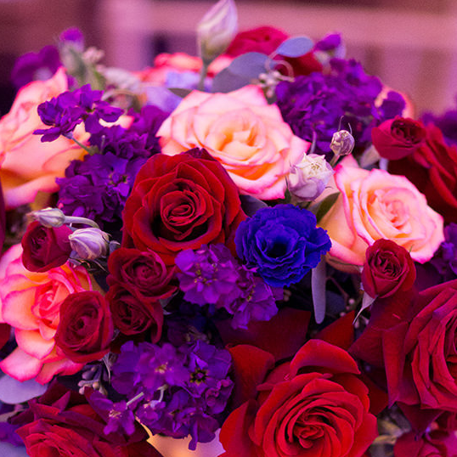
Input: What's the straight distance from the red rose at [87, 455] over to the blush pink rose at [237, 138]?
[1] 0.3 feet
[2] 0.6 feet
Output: 2
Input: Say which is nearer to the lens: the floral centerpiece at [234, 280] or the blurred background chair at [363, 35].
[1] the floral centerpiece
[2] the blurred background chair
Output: 1
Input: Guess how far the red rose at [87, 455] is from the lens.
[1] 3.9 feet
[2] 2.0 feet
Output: 1
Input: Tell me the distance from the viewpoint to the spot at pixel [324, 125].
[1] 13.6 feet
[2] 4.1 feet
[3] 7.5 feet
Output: 2
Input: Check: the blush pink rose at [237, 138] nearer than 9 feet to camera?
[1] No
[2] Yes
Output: 2
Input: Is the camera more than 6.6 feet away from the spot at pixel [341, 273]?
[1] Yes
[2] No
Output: 2
